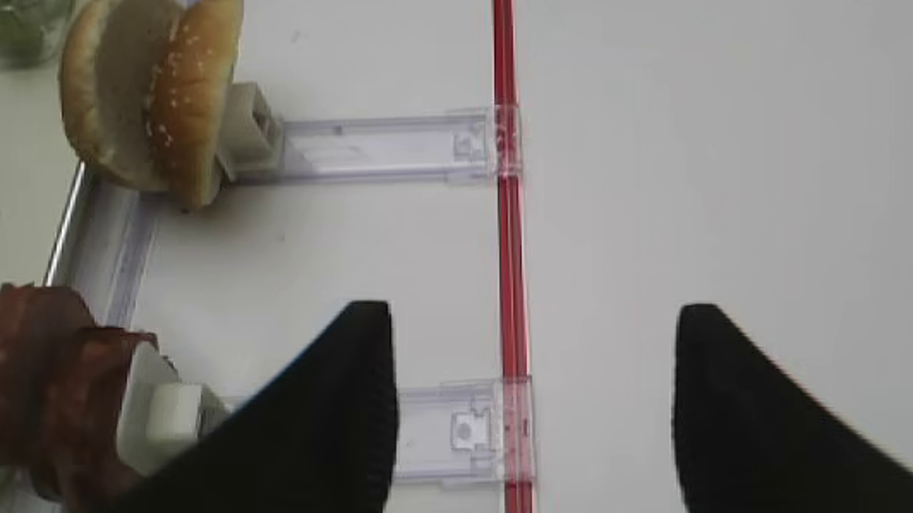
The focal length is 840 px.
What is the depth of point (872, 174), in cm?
39.7
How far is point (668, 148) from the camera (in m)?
0.404
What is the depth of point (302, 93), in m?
0.421
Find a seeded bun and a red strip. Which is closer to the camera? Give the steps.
Seeded bun: pixel (191, 81), depth ≈ 32.1 cm
Red strip: pixel (510, 244), depth ≈ 37.5 cm
Depths: 32.1 < 37.5
Answer: seeded bun
